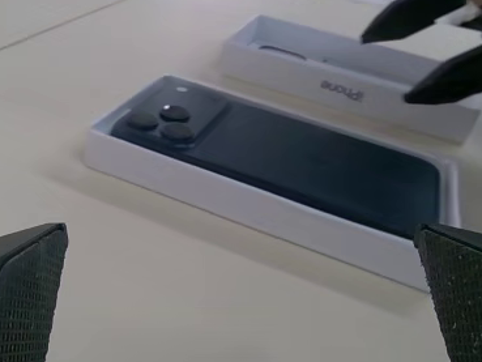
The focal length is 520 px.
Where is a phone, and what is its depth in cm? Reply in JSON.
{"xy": [163, 127], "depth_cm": 23.7}
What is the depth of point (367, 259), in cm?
21.2
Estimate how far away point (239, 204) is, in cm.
22.3
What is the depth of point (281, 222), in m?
0.219
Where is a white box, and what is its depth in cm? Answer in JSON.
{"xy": [335, 71], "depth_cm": 35.8}
